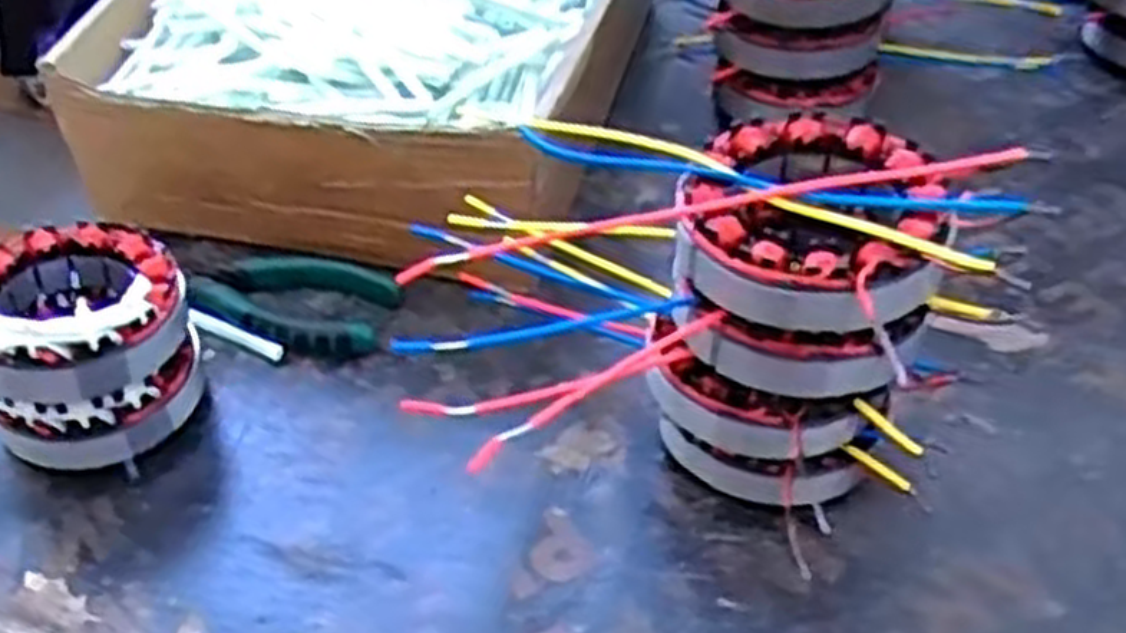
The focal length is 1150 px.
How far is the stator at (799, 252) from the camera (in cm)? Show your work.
Edges: (679, 227), (952, 227)
Physical size ≈ 9.0 cm
Size in pixels = 952 - 679 = 273 px
Distance from the camera = focal length × physical size / size in pixels = 1150 × 9.0 / 273 = 37.9 cm
